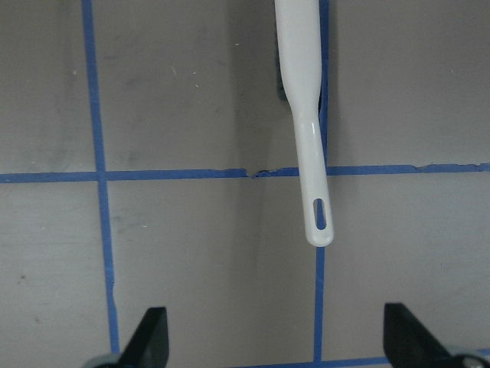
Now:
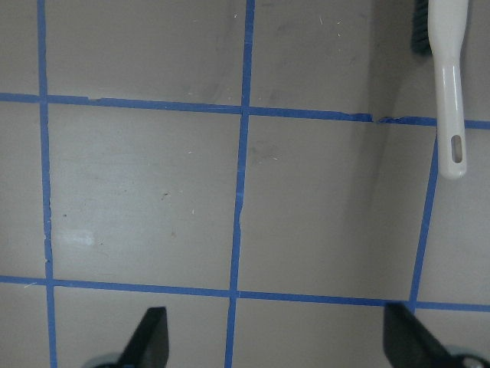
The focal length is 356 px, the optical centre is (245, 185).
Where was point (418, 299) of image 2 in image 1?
[323, 358]
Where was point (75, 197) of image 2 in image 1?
out of view
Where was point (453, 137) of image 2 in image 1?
[316, 201]
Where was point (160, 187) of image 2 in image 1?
[14, 270]
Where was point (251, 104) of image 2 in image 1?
[107, 169]
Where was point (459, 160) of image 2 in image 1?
[324, 226]
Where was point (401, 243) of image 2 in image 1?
[296, 301]
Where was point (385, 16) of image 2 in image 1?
[245, 62]
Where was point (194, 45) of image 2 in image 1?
[30, 108]
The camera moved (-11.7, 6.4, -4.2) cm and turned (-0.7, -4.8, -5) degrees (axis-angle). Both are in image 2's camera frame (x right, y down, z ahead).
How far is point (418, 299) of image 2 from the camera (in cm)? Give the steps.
Same point in image 1: (323, 358)
Lens distortion: small
With the camera's turn undone = (323, 358) rotated by (0.7, 4.8, 5) degrees = (339, 364)
Disparity in x = 339 - 418 = -79 px
Pixels from centre = 339 - 245 = 94 px
Depth = (focal length · move right - pixels from centre · move ahead) / disparity = (356 · (-11.7) - 94 · (-4.2)) / (-79) = (-4165.2 - (-394.8)) / (-79) = -3770.4 / (-79) = 47.7 cm
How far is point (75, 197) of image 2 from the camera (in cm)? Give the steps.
Same point in image 1: out of view, so can't triangulate
Estimated depth ≈ 44.9 cm
